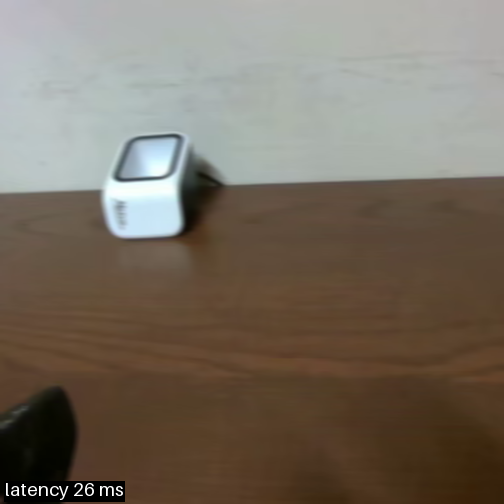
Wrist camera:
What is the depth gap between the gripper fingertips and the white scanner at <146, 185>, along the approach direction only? About 40.9 cm
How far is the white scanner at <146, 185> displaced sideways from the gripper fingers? Left: 16.3 cm
